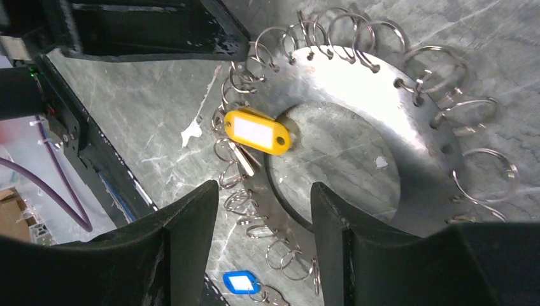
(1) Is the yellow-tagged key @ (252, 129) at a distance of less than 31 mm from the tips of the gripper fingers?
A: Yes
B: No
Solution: B
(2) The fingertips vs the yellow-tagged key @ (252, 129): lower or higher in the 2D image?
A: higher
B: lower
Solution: B
